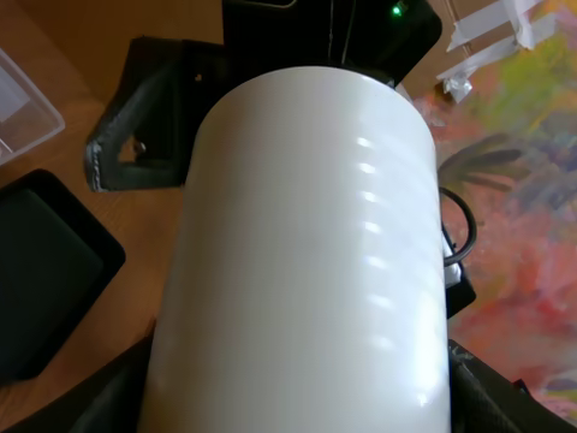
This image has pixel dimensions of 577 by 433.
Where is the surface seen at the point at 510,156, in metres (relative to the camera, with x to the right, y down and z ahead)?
(0.664, -0.178, 1.145)

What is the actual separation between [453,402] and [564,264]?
153.1 centimetres

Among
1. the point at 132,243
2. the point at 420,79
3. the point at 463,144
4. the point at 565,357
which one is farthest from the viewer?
the point at 565,357

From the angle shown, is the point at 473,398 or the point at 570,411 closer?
the point at 473,398

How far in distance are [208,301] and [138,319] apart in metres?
0.643

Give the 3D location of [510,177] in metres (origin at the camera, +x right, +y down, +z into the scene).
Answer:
(0.681, -0.120, 1.173)

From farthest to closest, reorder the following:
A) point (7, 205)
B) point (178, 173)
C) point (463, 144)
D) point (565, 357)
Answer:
point (565, 357)
point (463, 144)
point (7, 205)
point (178, 173)

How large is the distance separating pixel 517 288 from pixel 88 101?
4.713 ft

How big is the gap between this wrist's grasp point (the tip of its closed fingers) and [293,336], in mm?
36

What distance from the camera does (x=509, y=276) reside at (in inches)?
52.74

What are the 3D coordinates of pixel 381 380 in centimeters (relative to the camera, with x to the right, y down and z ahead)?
(1.5, 2.6, 6.2)

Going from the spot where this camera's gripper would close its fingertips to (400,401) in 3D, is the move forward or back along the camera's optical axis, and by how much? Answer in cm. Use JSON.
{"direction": "back", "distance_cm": 3.2}

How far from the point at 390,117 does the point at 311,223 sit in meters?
0.034

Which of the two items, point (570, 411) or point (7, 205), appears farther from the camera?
point (570, 411)

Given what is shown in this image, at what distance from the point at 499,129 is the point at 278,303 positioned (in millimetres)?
1240

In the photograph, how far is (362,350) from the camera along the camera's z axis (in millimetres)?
63

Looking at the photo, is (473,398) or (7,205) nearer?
(473,398)

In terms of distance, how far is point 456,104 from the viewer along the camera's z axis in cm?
108.3

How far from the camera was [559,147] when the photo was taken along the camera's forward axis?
1.119 meters

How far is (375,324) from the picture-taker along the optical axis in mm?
66

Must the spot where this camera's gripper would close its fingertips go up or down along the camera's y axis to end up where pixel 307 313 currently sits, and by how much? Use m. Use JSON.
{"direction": "up", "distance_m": 0.018}

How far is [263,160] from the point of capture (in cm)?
7.7

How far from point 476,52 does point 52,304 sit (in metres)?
1.067

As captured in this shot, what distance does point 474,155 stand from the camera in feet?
3.777

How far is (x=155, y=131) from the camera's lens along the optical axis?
17.1 cm

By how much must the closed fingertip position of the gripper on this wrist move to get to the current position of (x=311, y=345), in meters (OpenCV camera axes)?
(0.002, -0.014, -0.034)

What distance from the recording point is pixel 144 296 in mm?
687
